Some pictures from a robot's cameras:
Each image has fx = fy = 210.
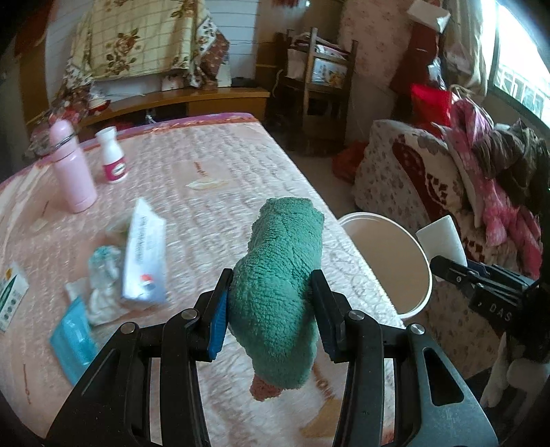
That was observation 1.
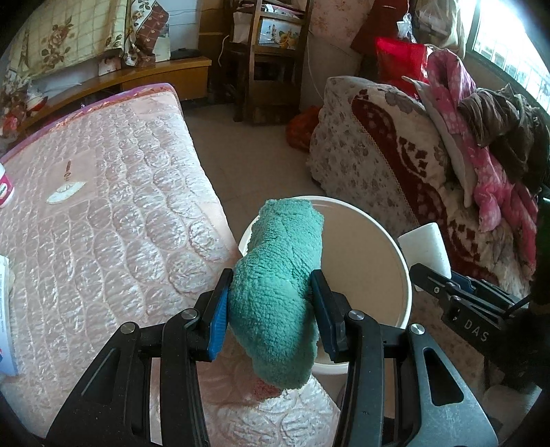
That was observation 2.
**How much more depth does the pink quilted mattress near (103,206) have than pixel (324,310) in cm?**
8.5

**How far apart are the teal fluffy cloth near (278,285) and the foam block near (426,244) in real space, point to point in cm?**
13.7

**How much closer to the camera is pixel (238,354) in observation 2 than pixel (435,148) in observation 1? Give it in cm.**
44.3

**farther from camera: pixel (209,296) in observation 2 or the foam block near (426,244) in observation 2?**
foam block near (426,244) in observation 2

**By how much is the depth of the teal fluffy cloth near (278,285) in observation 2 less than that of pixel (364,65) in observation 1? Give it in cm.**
101.4

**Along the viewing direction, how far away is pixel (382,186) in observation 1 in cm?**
81.5

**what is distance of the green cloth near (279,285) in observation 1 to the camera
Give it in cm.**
9.7

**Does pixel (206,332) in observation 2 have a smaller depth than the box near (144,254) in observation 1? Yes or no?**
yes

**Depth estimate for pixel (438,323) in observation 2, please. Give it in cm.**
44.9

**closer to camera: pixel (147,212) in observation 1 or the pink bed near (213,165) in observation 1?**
pixel (147,212) in observation 1

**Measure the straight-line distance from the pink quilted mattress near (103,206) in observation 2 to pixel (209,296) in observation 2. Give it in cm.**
17.1

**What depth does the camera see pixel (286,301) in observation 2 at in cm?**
9.3

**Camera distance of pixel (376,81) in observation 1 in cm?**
115.8

